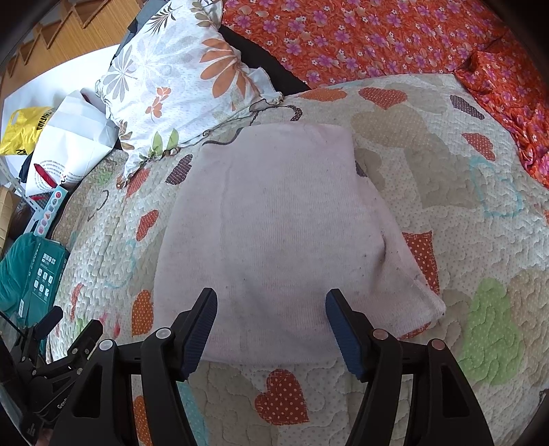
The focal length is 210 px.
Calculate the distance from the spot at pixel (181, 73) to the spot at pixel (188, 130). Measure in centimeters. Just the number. 13.1
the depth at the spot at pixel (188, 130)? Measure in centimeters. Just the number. 38.2
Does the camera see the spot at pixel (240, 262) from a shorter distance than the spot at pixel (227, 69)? Yes.
